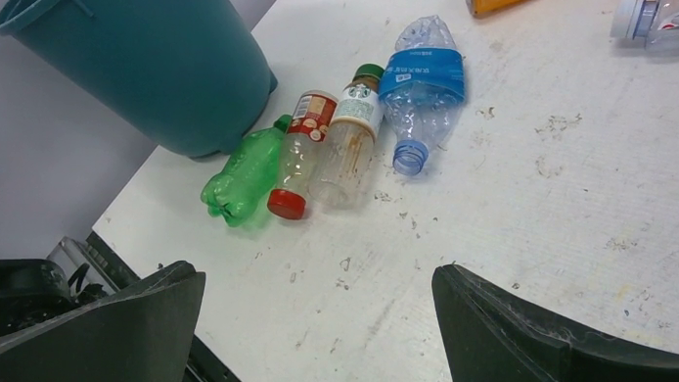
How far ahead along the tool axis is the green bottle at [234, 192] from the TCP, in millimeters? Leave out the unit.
239

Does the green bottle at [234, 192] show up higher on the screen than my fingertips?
yes

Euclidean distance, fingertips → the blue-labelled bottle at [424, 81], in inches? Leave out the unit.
13.2

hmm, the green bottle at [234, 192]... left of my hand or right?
left

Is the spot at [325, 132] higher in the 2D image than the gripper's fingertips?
yes

